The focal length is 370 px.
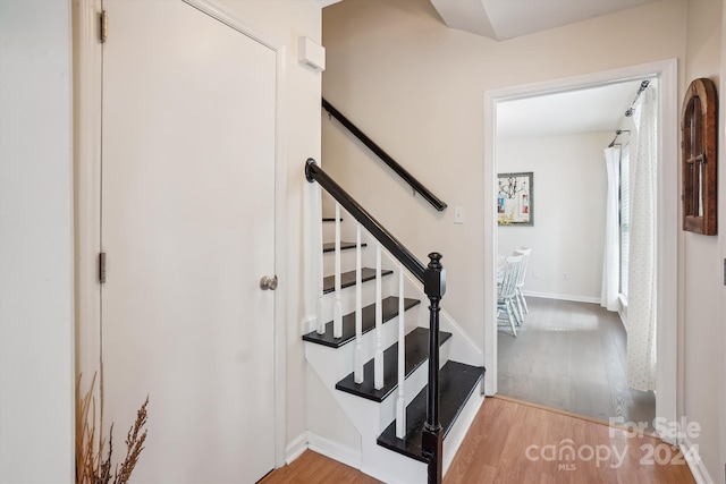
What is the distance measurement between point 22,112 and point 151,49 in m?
0.52

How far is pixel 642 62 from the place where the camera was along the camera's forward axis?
1981 mm

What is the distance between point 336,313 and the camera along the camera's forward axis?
1.85 meters

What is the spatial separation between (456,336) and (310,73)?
1.84 meters

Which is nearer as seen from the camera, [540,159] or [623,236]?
[623,236]

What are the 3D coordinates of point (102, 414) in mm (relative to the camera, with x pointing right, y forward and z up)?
(-786, 1116, -520)

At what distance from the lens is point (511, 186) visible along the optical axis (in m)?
5.77

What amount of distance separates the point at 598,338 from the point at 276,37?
12.6 ft

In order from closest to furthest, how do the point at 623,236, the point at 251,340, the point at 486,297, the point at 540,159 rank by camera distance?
the point at 251,340 → the point at 486,297 → the point at 623,236 → the point at 540,159

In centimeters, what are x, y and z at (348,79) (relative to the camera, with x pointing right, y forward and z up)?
(-11, 293, 129)

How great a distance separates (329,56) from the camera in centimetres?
304

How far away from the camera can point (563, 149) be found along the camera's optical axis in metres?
5.34

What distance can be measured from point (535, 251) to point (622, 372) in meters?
2.94

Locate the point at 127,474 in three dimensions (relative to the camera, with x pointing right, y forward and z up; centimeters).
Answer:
(-65, 103, -64)

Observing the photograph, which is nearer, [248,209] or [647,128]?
[248,209]

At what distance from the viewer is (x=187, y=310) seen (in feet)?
4.43

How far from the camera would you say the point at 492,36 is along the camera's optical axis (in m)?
2.32

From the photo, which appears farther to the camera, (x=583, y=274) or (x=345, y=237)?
(x=583, y=274)

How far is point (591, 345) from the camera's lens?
3.44 metres

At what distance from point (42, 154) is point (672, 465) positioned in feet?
8.98

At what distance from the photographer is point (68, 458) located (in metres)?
0.85

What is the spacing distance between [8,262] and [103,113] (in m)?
0.51

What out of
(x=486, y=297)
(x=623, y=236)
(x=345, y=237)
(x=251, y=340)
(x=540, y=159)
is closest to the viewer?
(x=251, y=340)
